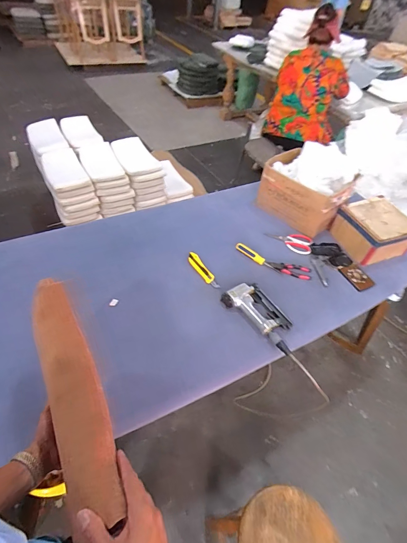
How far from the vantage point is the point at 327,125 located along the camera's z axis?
233.6 centimetres

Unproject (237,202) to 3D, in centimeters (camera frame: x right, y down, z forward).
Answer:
(15.1, -30.4, 133.4)

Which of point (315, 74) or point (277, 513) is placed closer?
point (277, 513)

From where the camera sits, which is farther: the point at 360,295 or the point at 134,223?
the point at 134,223

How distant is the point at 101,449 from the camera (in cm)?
42.3

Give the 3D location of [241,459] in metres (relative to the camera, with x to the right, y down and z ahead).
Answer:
(0.170, 0.847, 1.354)

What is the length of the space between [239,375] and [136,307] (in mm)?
362

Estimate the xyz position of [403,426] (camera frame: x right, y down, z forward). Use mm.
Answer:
(966, 750, 1457)

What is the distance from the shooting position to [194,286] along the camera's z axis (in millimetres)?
989

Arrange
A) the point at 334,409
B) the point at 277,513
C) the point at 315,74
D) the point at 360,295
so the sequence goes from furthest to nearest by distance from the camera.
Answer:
the point at 315,74 → the point at 334,409 → the point at 360,295 → the point at 277,513

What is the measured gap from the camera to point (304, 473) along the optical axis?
1.28 m

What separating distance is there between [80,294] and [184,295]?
0.33m

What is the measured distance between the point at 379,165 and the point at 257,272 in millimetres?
1552

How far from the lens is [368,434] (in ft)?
4.70

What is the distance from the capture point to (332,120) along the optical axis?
2437mm

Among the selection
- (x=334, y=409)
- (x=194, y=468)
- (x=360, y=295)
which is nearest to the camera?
(x=360, y=295)

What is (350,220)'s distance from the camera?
1.13 meters

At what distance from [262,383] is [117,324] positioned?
97.3 centimetres

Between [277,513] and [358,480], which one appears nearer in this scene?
[277,513]

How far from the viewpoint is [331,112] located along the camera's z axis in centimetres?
240.3

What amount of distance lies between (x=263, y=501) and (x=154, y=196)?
69.59 inches

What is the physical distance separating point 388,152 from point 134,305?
2.00m

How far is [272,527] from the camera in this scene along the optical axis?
834mm
